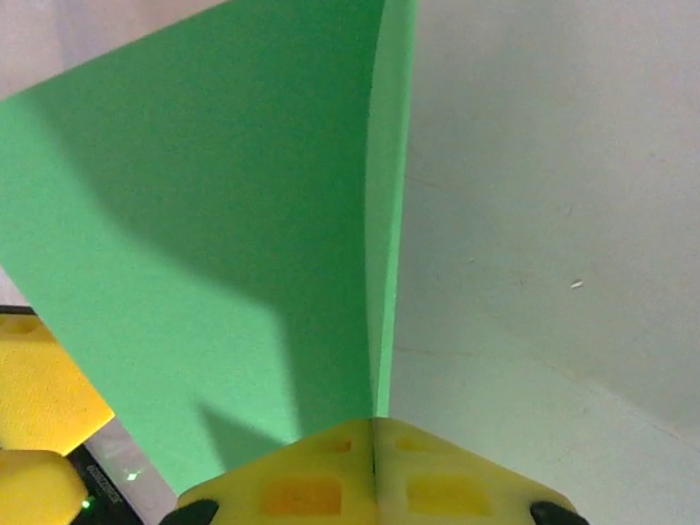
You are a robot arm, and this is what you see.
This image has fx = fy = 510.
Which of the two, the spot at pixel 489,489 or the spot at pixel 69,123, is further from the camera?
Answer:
The spot at pixel 69,123.
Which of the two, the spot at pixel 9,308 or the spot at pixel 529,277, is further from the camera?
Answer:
The spot at pixel 9,308.
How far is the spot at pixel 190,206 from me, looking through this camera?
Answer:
10.7 cm.
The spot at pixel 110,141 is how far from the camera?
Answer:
10.2 cm.
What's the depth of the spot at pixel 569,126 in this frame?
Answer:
8.8 cm.
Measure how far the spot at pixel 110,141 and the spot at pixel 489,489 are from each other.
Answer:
9.3 cm.
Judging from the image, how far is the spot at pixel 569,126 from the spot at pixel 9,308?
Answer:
18.3 cm.
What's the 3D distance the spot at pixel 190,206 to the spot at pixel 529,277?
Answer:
7.1 cm.
